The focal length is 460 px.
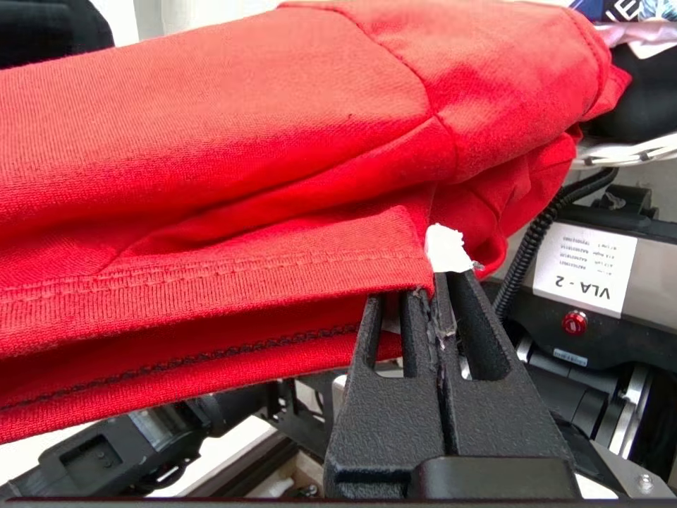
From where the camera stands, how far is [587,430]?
41.6cm

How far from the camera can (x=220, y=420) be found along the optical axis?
0.542 m

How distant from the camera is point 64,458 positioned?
1.457ft

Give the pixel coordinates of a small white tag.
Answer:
[447, 249]

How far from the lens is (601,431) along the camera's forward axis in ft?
1.359

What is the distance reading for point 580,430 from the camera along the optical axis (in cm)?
40.5

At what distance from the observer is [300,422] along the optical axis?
601 mm

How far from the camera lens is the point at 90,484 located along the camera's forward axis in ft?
1.408
